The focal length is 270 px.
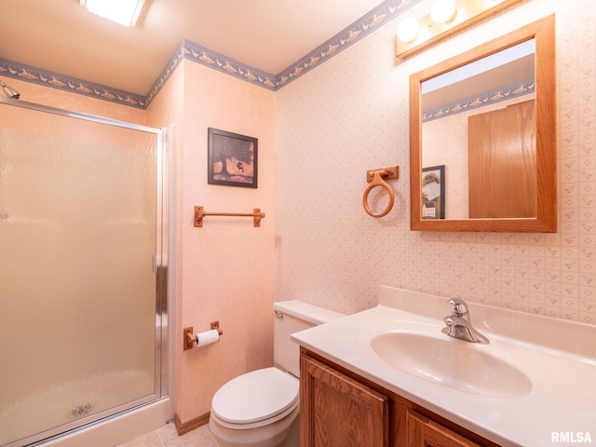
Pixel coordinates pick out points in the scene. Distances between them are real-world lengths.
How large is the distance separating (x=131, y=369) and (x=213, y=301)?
0.66m

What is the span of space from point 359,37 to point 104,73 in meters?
1.87

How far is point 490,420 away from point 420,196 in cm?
81

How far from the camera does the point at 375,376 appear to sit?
2.37ft

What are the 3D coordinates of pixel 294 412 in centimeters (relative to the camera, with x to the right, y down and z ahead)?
(-1, 86, 125)

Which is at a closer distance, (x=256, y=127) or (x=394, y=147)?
(x=394, y=147)

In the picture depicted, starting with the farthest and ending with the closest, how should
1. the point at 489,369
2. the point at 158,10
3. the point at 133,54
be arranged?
the point at 133,54, the point at 158,10, the point at 489,369

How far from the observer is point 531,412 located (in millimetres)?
569

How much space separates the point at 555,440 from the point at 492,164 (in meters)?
0.82

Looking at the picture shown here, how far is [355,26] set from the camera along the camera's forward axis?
147 centimetres

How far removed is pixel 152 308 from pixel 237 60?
170 cm

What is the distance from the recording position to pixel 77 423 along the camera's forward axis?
1.48 m

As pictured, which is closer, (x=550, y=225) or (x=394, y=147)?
(x=550, y=225)

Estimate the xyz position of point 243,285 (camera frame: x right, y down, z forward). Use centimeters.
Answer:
(-37, 42, 185)

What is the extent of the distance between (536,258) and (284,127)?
1573mm

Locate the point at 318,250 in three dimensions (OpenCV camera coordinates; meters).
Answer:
(0.13, 0.17, 1.66)

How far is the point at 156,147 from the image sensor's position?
1.77m

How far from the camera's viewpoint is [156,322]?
172cm

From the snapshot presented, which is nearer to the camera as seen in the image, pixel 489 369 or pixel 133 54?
pixel 489 369

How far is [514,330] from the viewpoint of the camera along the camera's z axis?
925 mm

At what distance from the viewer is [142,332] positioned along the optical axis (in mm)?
1725

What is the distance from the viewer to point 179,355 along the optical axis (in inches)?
64.4

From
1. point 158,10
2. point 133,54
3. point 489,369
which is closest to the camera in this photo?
point 489,369
